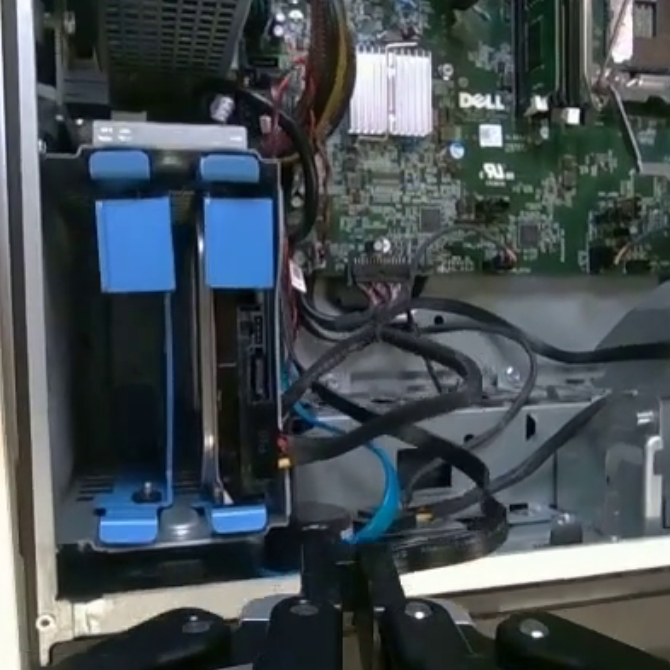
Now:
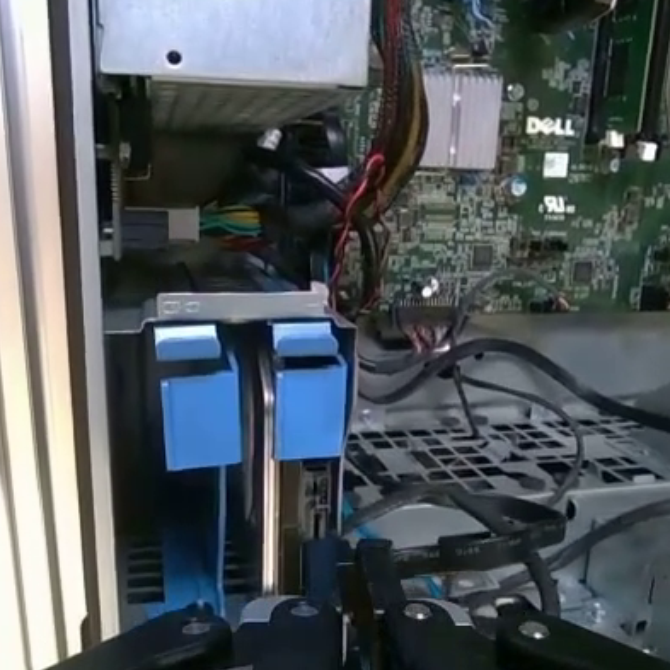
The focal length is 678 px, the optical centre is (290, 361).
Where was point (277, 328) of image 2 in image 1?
[204, 159]
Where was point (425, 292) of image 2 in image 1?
[377, 248]
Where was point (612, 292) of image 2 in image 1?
[560, 255]
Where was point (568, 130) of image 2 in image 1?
[498, 105]
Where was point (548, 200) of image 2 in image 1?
[487, 167]
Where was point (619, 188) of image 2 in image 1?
[553, 156]
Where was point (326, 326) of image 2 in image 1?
[251, 160]
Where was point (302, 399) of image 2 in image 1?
[230, 226]
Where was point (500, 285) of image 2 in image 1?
[451, 246]
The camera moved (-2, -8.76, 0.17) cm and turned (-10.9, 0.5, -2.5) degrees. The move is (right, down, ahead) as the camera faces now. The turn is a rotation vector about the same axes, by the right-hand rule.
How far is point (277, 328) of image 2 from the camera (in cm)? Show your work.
Same point in image 1: (204, 159)
Lens distortion: small
With the camera's turn undone = (204, 159) rotated by (10.9, -0.5, 2.5) degrees = (203, 4)
Parallax in y = 4 − 328 = -324 px
Pixels from centre = 4 − 361 = -357 px
Depth = (focal length × move down − pixels from centre × move ahead) ÷ parallax = (678 × (-8.76) − (-357) × 0.17) ÷ (-324) = (-5939.28 − (-60.69)) ÷ (-324) = -5878.59 ÷ (-324) = 18.1 cm
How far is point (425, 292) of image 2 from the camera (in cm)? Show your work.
Same point in image 1: (377, 248)
Lens distortion: small
With the camera's turn undone = (377, 248) rotated by (10.9, -0.5, 2.5) degrees = (383, 114)
Parallax in y = 114 − 292 = -178 px
Pixels from centre = 114 − 361 = -247 px
Depth = (focal length × move down − pixels from centre × move ahead) ÷ parallax = (678 × (-8.76) − (-247) × 0.17) ÷ (-178) = (-5939.28 − (-41.99)) ÷ (-178) = -5897.29 ÷ (-178) = 33.1 cm
